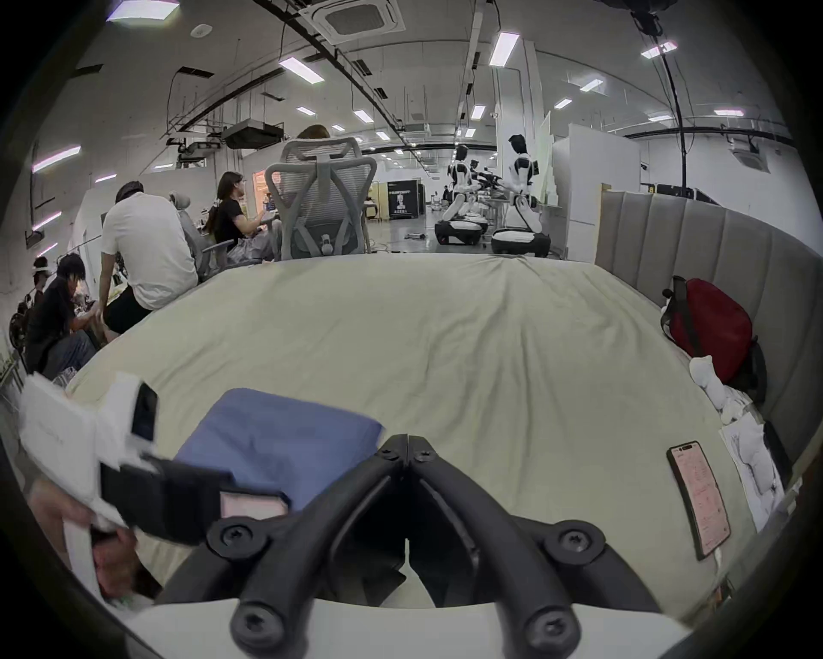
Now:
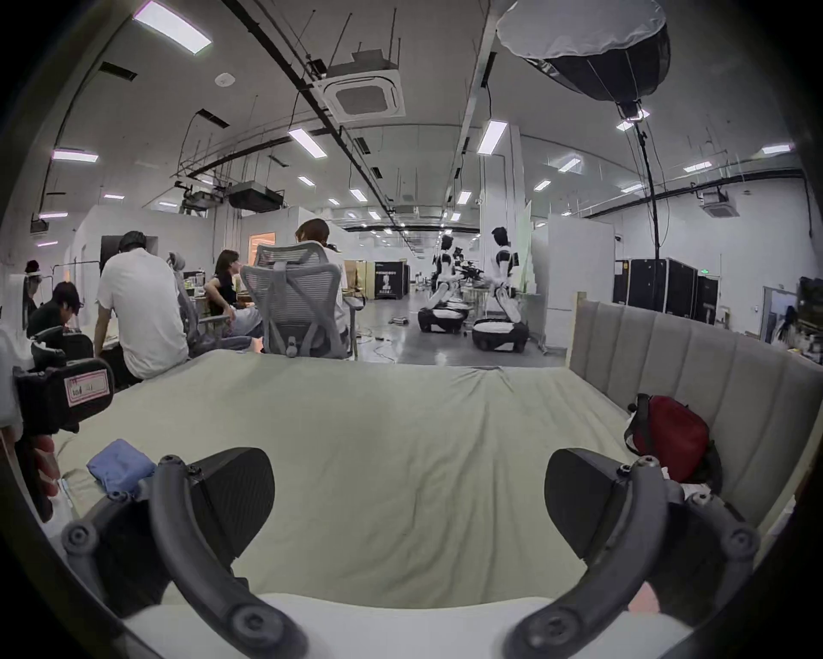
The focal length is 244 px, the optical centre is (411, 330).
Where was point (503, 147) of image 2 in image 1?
[516, 61]
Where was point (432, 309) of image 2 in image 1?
[449, 221]
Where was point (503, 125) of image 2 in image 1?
[515, 37]
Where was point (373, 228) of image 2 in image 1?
[382, 150]
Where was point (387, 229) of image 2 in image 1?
[398, 150]
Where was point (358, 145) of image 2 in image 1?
[357, 67]
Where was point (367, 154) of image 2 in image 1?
[369, 75]
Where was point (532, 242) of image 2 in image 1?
[552, 154]
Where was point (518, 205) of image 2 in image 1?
[536, 120]
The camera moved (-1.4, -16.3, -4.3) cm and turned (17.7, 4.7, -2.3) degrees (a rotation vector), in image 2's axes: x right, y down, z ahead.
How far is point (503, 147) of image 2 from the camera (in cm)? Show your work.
Match in image 1: (516, 61)
Lens distortion: too large to triangulate
Depth by eye ≈ 477.1 cm
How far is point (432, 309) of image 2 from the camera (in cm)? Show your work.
Match in image 1: (449, 221)
Lens distortion: small
With the camera's turn undone = (449, 221) rotated by (-17.7, -4.7, 2.3) degrees = (429, 304)
Disparity in y = 304 − 309 = -5 px, too small to triangulate
Depth by eye ≈ 381.6 cm
